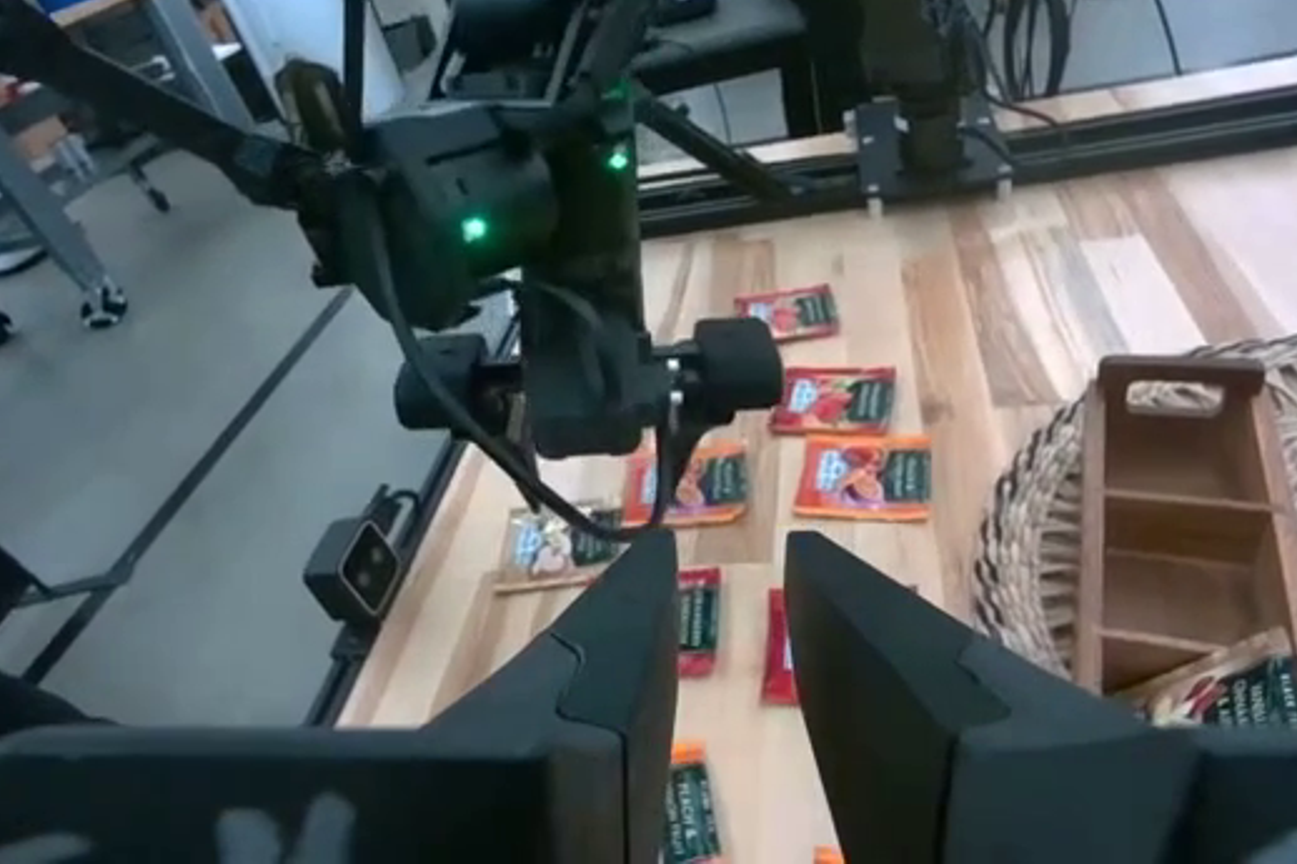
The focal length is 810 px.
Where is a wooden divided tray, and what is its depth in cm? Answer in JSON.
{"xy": [1193, 554], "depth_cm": 36.8}
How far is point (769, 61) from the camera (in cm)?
102.6
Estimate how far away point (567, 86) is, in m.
0.296
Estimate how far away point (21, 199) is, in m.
2.976
